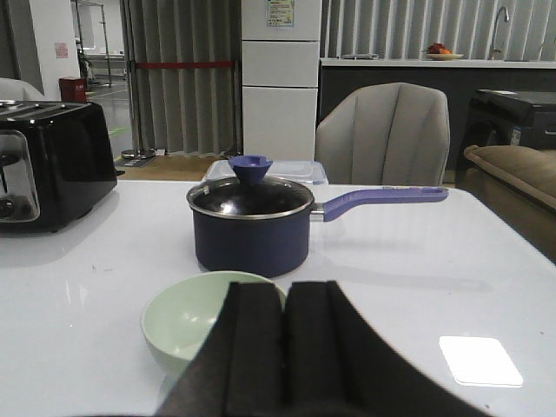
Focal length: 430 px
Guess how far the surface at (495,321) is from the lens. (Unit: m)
0.47m from the camera.
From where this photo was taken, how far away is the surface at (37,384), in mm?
Maybe 378mm.
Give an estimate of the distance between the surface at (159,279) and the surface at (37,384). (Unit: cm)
The distance is about 19cm.
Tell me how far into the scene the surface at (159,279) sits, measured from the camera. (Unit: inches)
Estimated at 22in.
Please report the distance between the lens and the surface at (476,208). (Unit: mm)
About 807mm.
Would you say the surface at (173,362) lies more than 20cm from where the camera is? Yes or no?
Yes.
